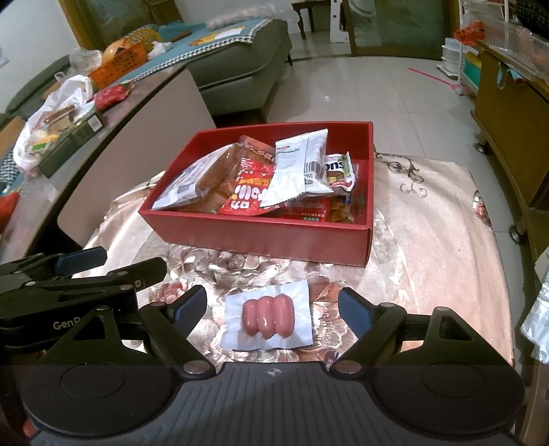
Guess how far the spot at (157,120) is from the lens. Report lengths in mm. The depth is 541 mm.
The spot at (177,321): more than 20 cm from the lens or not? no
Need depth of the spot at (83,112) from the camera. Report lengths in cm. The camera is 52 cm from the spot at (83,112).
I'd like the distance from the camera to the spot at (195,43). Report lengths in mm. Roughly 693 mm from the viewpoint.
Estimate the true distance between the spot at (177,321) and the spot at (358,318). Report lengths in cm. Estimated: 8 cm.
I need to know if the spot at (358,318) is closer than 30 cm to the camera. yes
